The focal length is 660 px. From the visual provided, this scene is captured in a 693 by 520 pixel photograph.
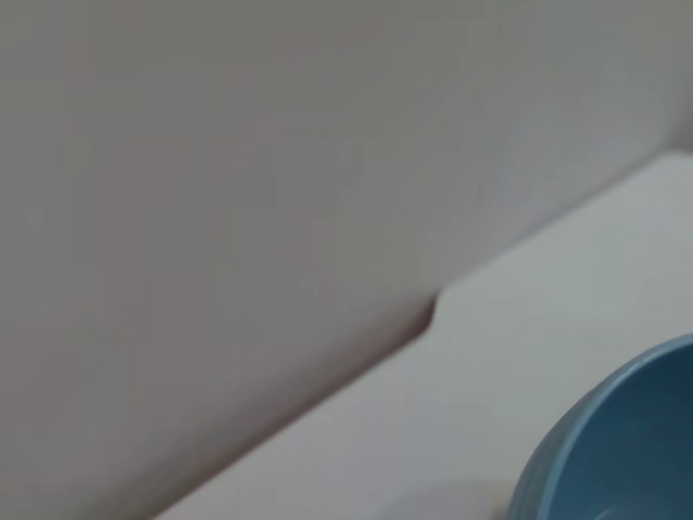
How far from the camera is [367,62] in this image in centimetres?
31.1

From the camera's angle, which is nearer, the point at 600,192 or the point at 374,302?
the point at 374,302

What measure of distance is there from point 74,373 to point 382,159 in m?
0.187

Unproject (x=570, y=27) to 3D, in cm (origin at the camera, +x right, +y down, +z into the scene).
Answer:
(15.0, -15.3, 43.3)

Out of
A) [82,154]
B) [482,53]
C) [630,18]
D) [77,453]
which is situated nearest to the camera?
[82,154]

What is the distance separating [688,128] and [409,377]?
487 millimetres

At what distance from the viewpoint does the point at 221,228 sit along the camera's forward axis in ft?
0.981

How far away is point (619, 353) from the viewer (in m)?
0.427

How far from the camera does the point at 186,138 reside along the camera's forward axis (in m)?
0.260

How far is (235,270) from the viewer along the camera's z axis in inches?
12.58

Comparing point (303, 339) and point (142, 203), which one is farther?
point (303, 339)

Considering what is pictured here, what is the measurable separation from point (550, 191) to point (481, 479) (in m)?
0.279

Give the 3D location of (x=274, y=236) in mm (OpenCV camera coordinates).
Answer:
(-32, -13, 328)

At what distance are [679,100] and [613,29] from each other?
22.0 cm

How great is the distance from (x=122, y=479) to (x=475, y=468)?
184 millimetres

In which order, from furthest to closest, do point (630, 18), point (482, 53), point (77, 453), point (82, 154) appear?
1. point (630, 18)
2. point (482, 53)
3. point (77, 453)
4. point (82, 154)

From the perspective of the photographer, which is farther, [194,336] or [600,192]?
[600,192]

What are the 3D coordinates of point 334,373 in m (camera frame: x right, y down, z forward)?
(-0.003, 0.073, 0.437)

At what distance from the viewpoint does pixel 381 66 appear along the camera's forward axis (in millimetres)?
320

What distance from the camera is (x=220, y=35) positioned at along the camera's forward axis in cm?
24.7

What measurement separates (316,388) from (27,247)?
23.3 centimetres

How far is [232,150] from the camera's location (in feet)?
0.917

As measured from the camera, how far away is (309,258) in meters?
0.357
